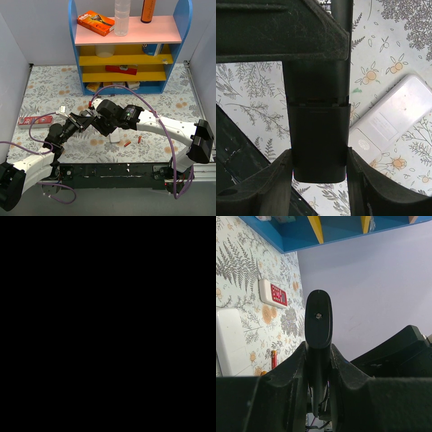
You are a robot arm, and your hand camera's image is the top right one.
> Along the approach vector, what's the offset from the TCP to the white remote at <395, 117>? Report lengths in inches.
To be level with the white remote at <395, 117>, the gripper must still advance 3.9in.
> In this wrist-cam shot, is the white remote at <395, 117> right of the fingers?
yes
